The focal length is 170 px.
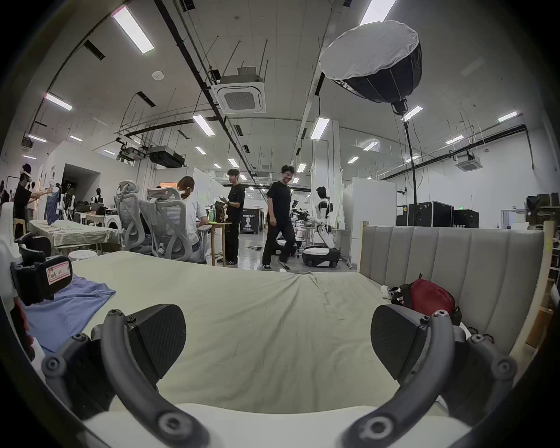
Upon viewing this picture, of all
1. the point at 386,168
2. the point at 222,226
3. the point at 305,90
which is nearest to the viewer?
the point at 222,226

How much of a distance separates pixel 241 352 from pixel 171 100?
7.310 meters

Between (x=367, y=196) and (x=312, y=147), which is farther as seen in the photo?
(x=312, y=147)

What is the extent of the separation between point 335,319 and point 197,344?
0.456 meters

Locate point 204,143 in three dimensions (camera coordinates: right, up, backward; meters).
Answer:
(-3.585, 3.842, -6.812)

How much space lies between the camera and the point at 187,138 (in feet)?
21.090

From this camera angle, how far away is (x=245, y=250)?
14.266 feet

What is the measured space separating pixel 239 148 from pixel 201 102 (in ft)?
8.959

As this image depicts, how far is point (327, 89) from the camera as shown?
4000 millimetres

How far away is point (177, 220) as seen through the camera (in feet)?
3.832

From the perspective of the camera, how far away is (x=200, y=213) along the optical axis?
5.308ft

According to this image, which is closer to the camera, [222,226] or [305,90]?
[222,226]

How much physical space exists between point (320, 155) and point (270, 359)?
656.2 centimetres

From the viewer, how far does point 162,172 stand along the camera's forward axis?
6.351m

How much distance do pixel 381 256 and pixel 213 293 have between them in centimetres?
90.9

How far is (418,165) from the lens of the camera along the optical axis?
5235 millimetres

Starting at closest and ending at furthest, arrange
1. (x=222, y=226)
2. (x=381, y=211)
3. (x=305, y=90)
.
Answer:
(x=222, y=226)
(x=381, y=211)
(x=305, y=90)

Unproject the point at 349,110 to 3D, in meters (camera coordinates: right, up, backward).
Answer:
(2.550, 4.176, -4.823)

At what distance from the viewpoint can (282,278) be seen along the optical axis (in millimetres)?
954

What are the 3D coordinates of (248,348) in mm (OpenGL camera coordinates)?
(-84, -325, -351)

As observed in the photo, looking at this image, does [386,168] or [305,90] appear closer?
[305,90]

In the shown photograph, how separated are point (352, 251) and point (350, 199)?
1096mm

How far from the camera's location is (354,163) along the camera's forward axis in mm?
7001
